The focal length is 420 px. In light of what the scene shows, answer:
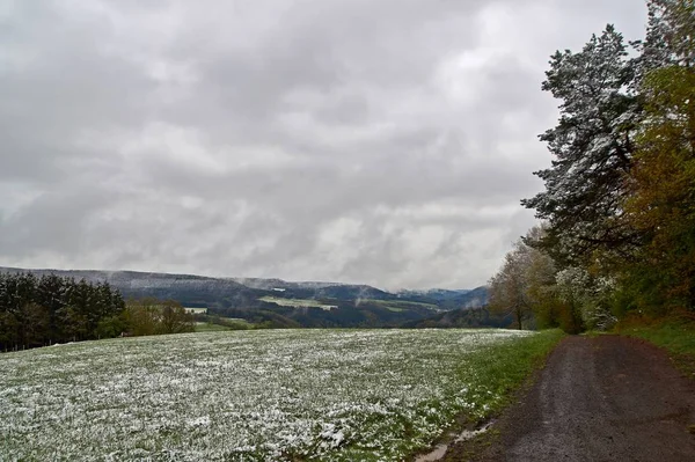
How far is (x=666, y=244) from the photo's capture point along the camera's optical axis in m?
26.4

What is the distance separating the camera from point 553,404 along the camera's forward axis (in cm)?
1402

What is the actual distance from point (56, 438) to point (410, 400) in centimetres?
1130

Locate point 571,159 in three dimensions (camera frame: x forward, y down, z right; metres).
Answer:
(28.84, -4.96, 15.48)

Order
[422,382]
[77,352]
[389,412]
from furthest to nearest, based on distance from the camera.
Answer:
[77,352] > [422,382] > [389,412]

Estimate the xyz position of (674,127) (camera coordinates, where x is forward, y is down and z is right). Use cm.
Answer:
(1694, -418, 1327)

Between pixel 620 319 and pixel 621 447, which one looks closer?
pixel 621 447

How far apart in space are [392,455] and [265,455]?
3.16m

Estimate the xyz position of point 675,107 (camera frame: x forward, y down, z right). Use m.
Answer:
(17.09, -5.07, 13.44)

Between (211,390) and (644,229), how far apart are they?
2749 centimetres

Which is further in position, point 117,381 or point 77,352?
point 77,352

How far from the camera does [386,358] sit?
25656mm

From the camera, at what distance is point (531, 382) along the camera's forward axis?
18.0 m

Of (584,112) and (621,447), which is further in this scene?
(584,112)

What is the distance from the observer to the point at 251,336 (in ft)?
156

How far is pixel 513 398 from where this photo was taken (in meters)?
15.4

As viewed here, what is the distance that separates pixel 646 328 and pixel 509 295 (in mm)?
40330

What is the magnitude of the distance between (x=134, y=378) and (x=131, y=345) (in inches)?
884

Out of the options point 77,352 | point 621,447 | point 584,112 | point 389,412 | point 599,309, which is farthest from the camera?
point 599,309

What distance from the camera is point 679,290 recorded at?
27516 millimetres

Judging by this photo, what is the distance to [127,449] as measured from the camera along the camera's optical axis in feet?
37.0

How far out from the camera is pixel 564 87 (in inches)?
1110

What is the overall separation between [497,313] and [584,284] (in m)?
33.0
